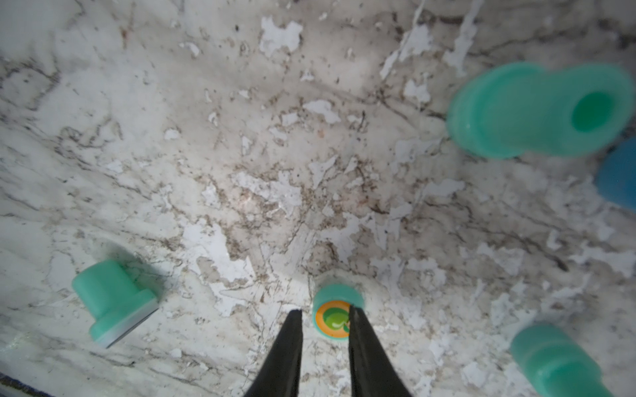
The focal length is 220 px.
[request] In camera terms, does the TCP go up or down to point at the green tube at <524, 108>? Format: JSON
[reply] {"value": "up"}
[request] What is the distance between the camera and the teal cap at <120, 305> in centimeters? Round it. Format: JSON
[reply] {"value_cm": 10}
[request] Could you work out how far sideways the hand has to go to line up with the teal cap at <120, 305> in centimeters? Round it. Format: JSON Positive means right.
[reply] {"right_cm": -9}
